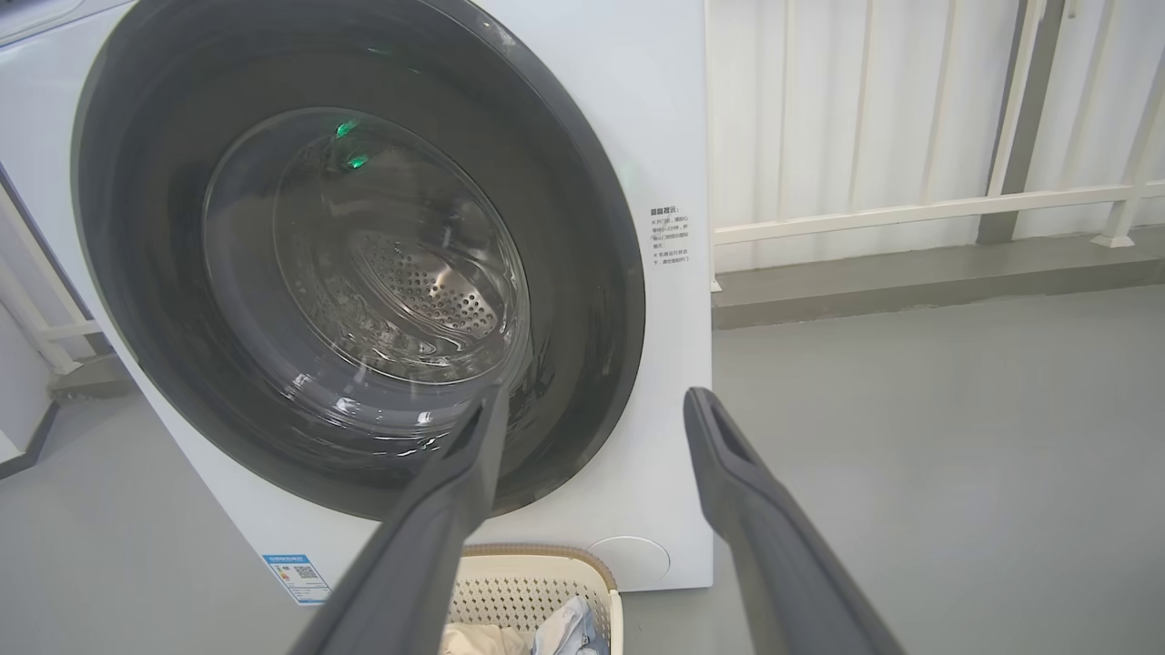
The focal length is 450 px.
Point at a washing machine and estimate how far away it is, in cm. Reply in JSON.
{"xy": [361, 194], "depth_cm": 39.7}
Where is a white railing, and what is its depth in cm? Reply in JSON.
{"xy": [786, 228], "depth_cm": 122.5}
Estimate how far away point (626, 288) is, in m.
0.327
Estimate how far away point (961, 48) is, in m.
1.004
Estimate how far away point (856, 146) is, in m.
1.104
